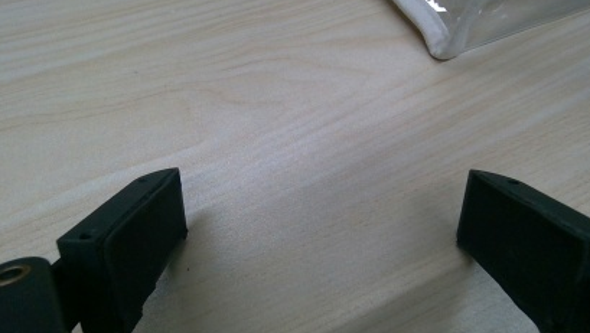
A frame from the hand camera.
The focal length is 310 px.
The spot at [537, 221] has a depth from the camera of 6.1 centimetres.
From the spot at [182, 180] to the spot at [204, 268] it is 3.2 centimetres.
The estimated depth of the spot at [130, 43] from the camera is 14.0 centimetres.
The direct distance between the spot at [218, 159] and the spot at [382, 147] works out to 6.1 centimetres.
